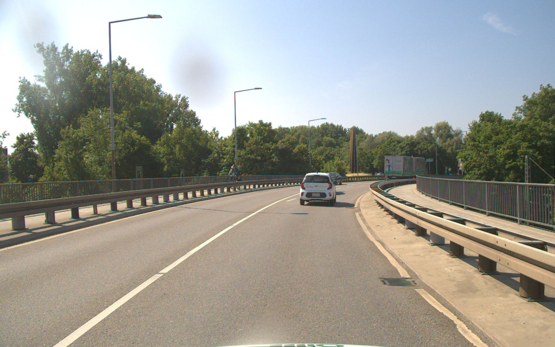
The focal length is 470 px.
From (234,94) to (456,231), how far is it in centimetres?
3793

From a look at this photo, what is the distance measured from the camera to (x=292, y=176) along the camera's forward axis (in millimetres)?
59756

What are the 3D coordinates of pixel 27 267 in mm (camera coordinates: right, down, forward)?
(-3939, 1420, 7212)

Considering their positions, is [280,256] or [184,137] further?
[184,137]

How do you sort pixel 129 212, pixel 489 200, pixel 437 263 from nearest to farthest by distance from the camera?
1. pixel 437 263
2. pixel 489 200
3. pixel 129 212

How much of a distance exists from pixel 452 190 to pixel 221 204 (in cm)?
991

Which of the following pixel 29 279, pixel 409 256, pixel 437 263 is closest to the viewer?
pixel 29 279

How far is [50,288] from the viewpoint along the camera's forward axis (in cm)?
600

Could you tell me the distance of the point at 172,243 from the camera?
985 cm

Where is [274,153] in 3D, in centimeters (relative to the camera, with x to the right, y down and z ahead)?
(-105, -233, 6648)

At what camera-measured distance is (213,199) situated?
2441 cm

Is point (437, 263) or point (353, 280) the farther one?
point (437, 263)

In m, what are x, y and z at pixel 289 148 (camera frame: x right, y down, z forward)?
(1.22, -3.23, 72.49)

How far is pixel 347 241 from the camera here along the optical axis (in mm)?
10639

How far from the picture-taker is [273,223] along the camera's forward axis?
542 inches

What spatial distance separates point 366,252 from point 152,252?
13.2ft

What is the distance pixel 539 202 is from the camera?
10.6 m

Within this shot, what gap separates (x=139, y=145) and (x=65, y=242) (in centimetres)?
6273

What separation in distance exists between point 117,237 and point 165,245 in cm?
165

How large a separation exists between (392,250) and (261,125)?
61654 millimetres

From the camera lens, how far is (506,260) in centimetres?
530

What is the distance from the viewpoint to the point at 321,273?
7.01 metres

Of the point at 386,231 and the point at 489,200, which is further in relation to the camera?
the point at 489,200
